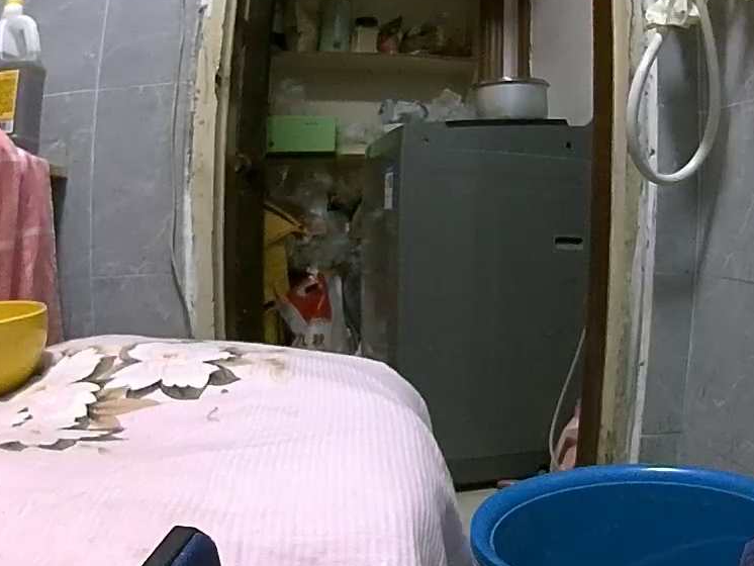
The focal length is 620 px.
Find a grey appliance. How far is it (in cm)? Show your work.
Location: (475, 242)
Endpoints: (475, 121), (475, 484)
Apparent span = 484 - 121 = 363 px
True span ≈ 83.0 cm
Depth = focal length × true span / apparent span = 620 × 83.0 / 363 = 141.8 cm
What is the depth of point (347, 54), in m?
1.974
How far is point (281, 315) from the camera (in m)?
1.787
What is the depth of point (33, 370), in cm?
45.6
